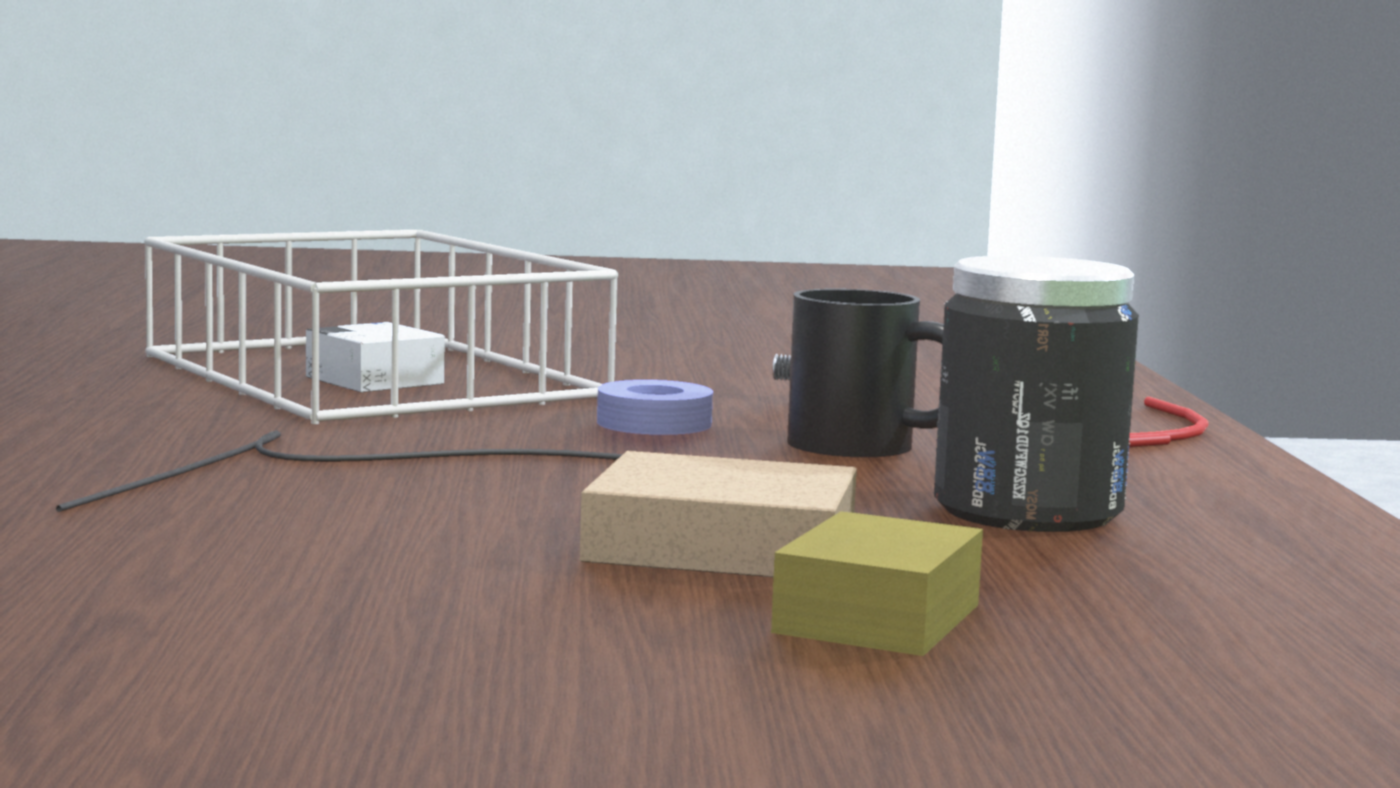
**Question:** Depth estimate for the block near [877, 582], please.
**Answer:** ~71.7 cm

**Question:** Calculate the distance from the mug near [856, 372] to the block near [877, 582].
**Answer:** ~33.8 cm

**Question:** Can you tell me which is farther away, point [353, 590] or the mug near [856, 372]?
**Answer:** the mug near [856, 372]

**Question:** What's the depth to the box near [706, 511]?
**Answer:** ~81.2 cm

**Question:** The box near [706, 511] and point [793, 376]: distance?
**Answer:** ~26.9 cm

